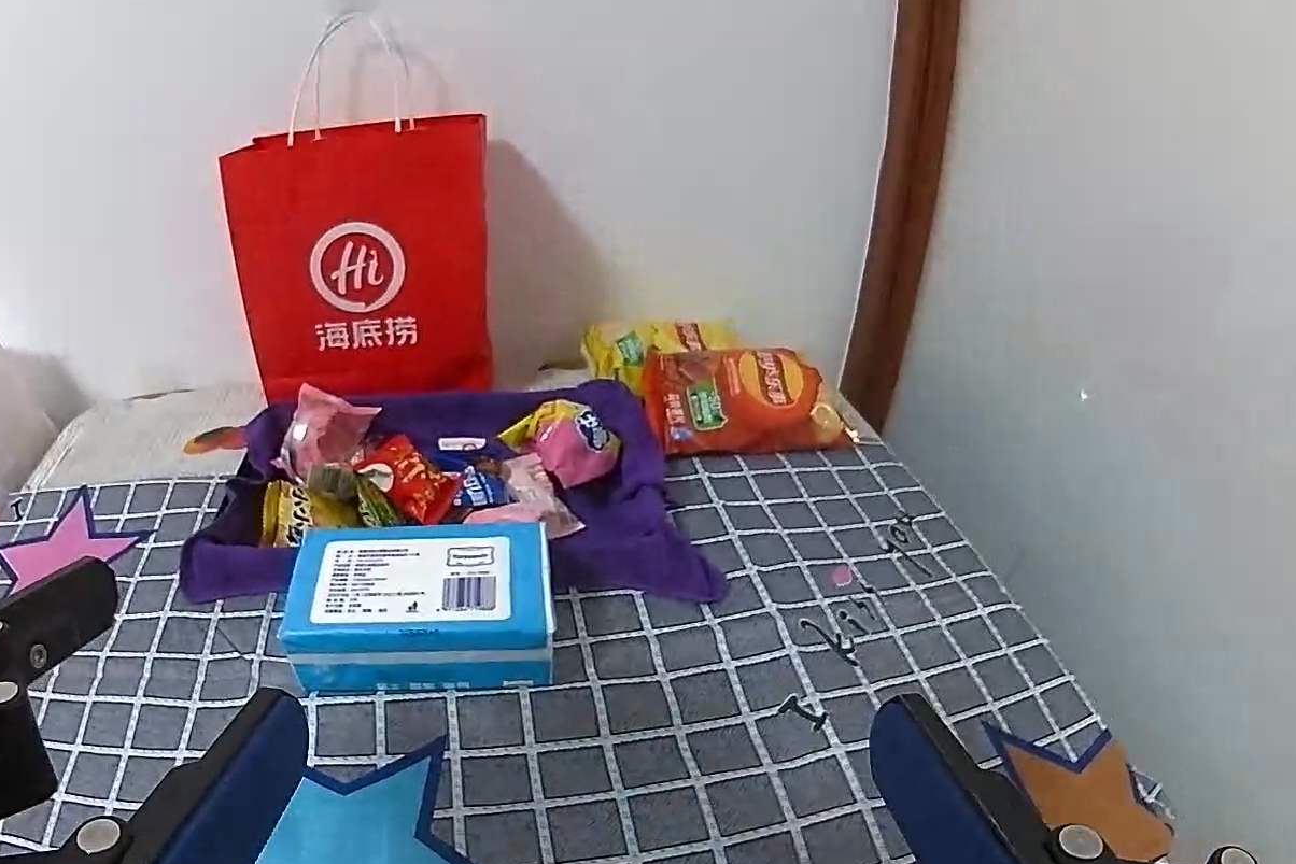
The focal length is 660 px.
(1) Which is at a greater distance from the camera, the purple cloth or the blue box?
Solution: the purple cloth
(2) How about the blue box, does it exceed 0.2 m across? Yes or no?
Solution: no
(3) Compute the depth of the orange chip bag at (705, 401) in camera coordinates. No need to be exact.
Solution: 0.58 m
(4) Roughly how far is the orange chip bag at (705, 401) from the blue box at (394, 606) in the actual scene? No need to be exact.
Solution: 0.34 m
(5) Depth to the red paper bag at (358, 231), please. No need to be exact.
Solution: 0.50 m
